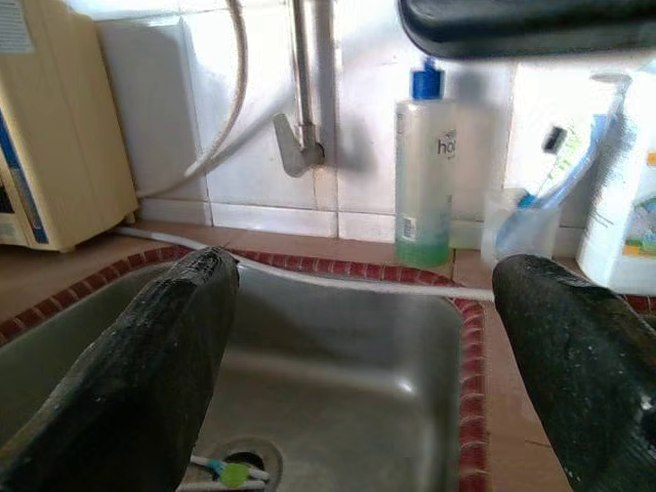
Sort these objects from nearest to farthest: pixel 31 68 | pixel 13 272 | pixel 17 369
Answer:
pixel 17 369 → pixel 31 68 → pixel 13 272

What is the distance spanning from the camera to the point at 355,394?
0.471 meters

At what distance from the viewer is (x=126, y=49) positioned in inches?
20.94

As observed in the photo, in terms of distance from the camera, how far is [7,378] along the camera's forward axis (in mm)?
368

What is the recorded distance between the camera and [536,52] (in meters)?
0.366

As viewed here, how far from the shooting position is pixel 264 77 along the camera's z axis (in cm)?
48.8

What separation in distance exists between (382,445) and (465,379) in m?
0.175

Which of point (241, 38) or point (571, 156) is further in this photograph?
point (241, 38)

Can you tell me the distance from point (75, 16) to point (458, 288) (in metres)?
0.535

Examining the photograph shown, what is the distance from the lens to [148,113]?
55.6 cm

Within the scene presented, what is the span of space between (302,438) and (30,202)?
0.398m

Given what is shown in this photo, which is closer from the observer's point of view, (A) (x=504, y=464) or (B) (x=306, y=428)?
(A) (x=504, y=464)

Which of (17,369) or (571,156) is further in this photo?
(17,369)

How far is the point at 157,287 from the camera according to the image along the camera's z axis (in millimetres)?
72

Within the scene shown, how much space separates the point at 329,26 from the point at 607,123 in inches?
11.28

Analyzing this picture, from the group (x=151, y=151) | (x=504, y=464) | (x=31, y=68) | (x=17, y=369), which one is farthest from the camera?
(x=151, y=151)

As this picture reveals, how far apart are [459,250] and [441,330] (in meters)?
0.126

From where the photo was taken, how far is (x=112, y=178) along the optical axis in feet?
1.780

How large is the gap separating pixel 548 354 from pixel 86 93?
57.1cm

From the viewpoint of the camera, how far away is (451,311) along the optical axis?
38.1 centimetres

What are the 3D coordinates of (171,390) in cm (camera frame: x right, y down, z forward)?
(-2.4, 2.4, 6.3)

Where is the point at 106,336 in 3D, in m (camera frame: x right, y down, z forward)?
(-0.034, 0.015, 0.062)

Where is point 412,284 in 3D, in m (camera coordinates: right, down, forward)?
(0.089, 0.047, 0.425)
